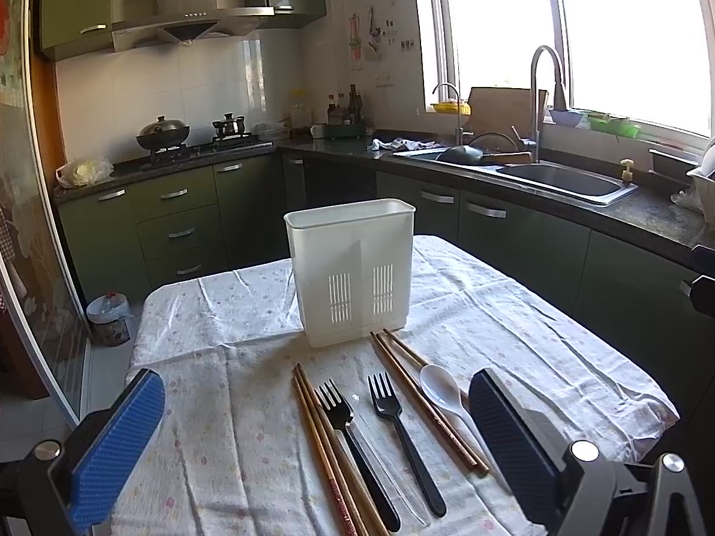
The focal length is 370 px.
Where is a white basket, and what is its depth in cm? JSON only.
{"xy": [350, 253], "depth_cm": 40.5}
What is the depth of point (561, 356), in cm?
37.4
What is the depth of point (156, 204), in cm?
180.2
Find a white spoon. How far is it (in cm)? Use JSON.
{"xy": [440, 388], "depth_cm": 35.7}
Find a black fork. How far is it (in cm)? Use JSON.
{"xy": [337, 409], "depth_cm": 34.4}
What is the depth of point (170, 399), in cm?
38.2
